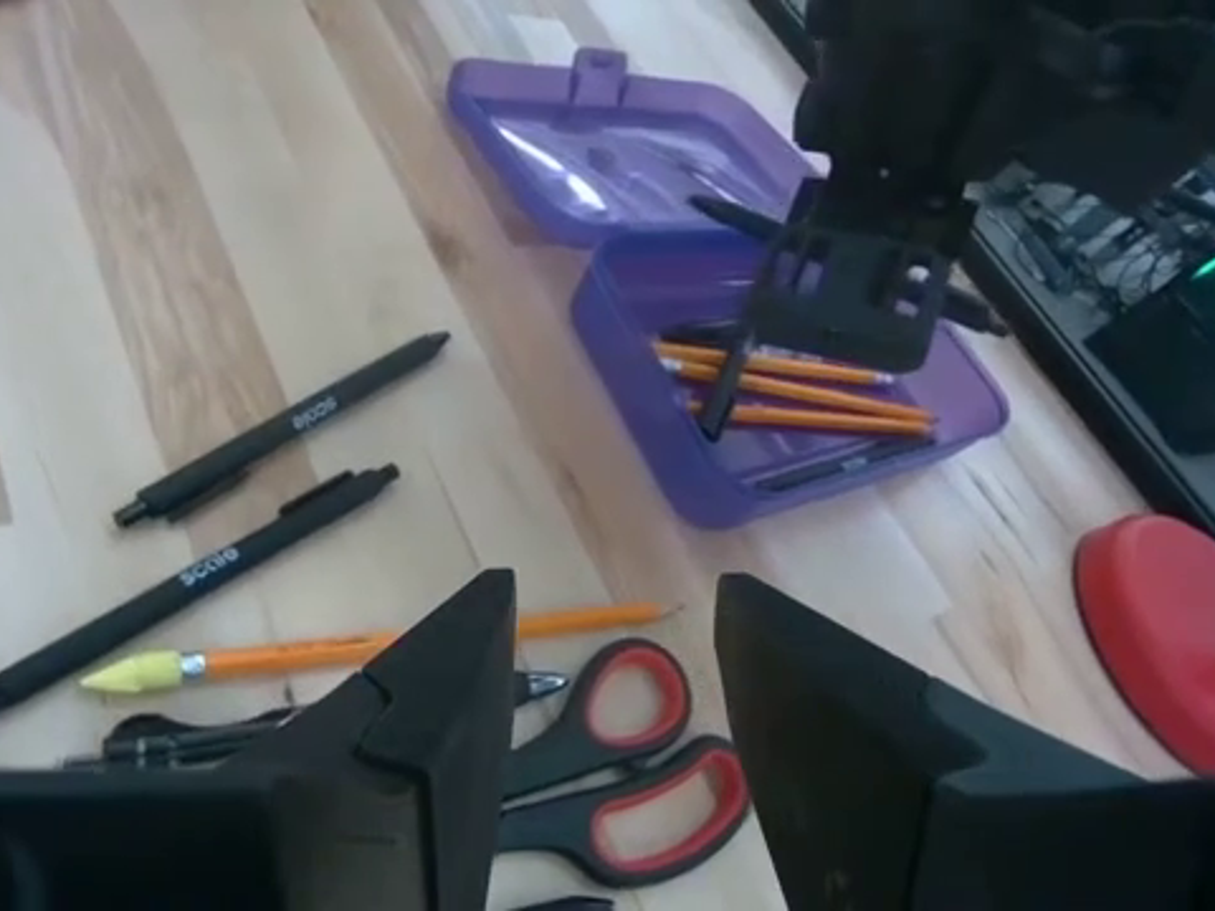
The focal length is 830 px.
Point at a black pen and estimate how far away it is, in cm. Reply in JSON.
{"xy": [350, 489], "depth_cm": 27.8}
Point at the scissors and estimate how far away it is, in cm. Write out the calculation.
Location: (558, 823)
Opposite edges: (552, 724), (709, 856)
Apparent size = sqrt((709 - 552)^2 + (856 - 724)^2) = 205 px
True size: about 6.5 cm
Distance = focal length * true size / apparent size = 830 * 6.5 / 205 = 26.3 cm
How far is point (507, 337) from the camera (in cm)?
35.7
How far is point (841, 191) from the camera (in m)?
0.26
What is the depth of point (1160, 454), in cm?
51.7
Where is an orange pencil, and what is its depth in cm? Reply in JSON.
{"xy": [699, 355], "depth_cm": 39.0}
